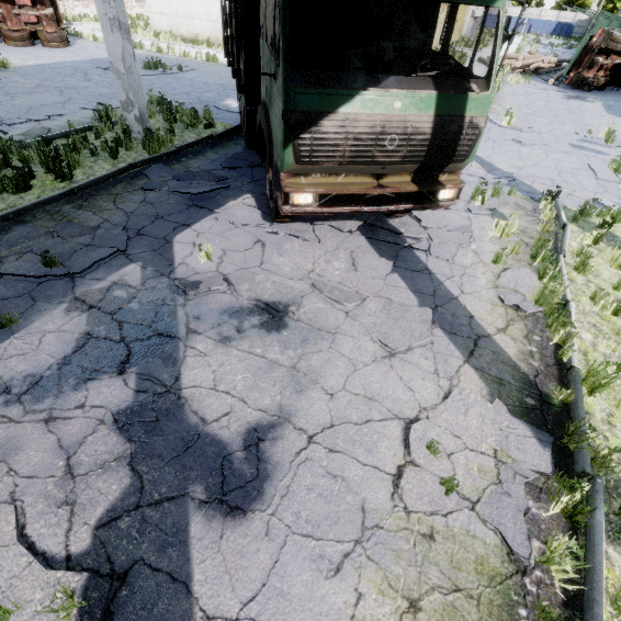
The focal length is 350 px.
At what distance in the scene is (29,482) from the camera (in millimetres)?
3041

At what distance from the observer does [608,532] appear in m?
3.12

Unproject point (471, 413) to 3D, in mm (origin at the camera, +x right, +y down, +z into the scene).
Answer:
(1789, 1149, 3895)

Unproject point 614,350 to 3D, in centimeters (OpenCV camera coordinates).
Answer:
(419, 56, 485)

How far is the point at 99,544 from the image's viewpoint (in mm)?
2739

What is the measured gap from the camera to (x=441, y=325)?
198 inches

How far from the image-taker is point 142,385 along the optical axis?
3874 millimetres

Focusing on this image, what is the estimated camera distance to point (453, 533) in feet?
9.87

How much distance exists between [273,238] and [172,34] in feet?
86.9

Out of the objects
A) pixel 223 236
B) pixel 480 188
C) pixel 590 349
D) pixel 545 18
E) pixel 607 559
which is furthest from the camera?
pixel 545 18

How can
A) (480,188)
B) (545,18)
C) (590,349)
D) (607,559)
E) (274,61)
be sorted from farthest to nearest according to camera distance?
(545,18), (480,188), (590,349), (274,61), (607,559)

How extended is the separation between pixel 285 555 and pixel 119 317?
352 centimetres

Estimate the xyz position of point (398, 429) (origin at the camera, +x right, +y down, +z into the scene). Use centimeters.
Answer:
(94, 128, 372)

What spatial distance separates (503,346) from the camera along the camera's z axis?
4.80 meters

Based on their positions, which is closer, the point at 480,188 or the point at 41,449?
the point at 41,449

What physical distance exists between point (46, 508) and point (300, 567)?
2183 mm

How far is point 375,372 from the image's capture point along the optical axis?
4.28 meters

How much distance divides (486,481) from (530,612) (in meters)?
0.99

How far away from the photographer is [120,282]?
5.16 meters

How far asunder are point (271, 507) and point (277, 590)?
1.95 feet

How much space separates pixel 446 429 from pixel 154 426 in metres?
3.07

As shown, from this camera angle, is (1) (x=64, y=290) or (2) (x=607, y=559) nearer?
(2) (x=607, y=559)

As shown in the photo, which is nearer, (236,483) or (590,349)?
(236,483)
